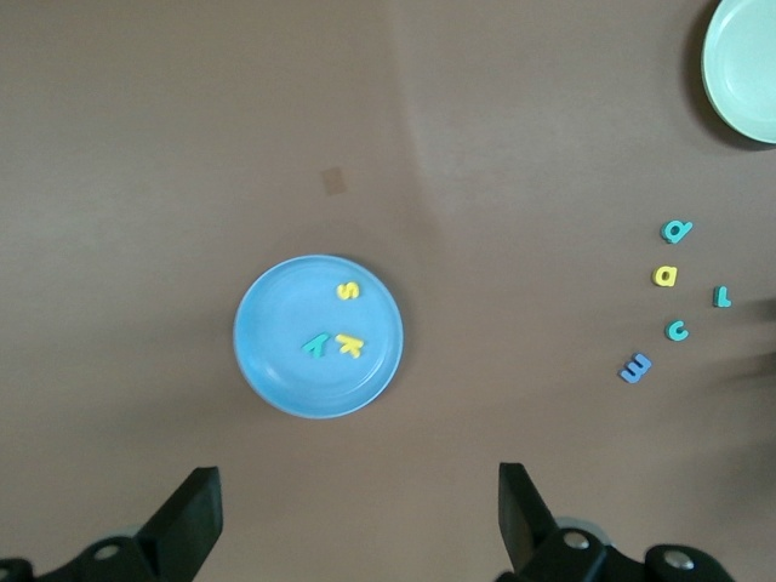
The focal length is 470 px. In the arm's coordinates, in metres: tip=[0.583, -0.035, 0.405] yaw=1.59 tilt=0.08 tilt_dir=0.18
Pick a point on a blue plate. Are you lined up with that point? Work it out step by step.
Blue plate: pixel (319, 334)
Spot straight below the gripper: (378, 292)
Error right in the image ≈ -0.074 m
Error up in the image ≈ -0.052 m
Image right, in the arm's axes = (cos(yaw), sin(yaw)) = (cos(1.59), sin(1.59)) = (-0.019, 1.000)
Image up, in the arm's axes = (-sin(yaw), cos(yaw)) = (-1.000, -0.019)
Move = error right × image right + error up × image up = -0.074 × (-0.019, 1.000) + (-0.052) × (-1.000, -0.019) = (0.053, -0.073) m
Goal = tip + move = (0.583, -0.035) + (0.053, -0.073) = (0.636, -0.108) m
Distance to move = √(0.053² + (-0.073)²) = 0.090 m
Lined up (within 0.02 m)? 0.090 ≥ 0.02, so no
